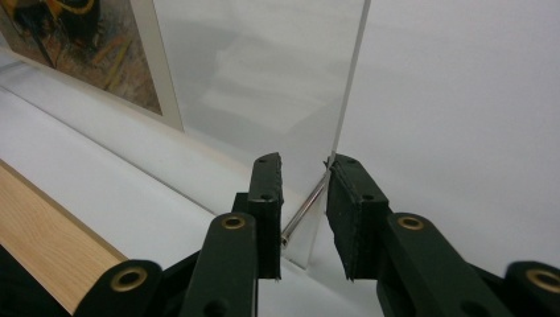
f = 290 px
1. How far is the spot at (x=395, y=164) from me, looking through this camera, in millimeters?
The depth is 179 mm.
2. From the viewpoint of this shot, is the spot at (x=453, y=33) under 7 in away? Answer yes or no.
No
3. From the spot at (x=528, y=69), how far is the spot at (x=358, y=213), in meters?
Approximately 0.244 m.
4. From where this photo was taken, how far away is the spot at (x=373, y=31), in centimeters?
That's 27.2 cm.
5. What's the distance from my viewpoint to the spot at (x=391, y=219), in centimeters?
7.1 cm or so.
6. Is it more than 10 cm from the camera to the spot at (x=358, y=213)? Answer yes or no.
No
